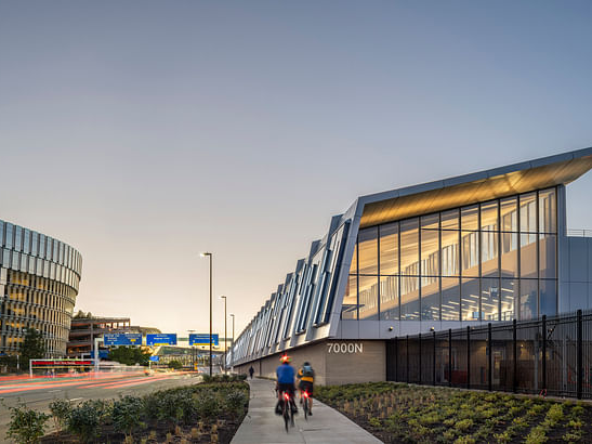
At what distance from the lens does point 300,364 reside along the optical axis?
42561 mm

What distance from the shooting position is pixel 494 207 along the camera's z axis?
1374 inches

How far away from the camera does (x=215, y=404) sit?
17496 millimetres

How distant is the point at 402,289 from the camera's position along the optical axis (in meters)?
33.1

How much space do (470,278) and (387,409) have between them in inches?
666

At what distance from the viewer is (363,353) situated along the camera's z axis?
33.0m

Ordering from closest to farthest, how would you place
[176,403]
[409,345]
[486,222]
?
[176,403] → [409,345] → [486,222]

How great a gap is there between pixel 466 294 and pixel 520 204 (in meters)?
6.12

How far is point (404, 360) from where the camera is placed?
2983cm

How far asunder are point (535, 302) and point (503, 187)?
652 centimetres

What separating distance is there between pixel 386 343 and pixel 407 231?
20.3 feet

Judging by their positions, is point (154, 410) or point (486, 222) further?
point (486, 222)

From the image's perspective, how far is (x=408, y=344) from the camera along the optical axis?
2902 centimetres

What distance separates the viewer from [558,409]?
513 inches

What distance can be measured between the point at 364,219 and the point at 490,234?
772 centimetres

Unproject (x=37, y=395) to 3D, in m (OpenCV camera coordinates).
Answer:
(-13.63, 9.16, 32.82)

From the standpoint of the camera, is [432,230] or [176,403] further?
[432,230]

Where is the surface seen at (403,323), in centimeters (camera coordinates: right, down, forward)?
(561, 530, 3250)

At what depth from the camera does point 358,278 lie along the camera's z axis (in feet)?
108

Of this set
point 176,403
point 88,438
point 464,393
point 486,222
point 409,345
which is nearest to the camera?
point 88,438

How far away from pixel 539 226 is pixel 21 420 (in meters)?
29.8

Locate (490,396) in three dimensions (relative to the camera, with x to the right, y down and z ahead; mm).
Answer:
(5380, 4827, 17128)

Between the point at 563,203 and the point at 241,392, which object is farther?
the point at 563,203
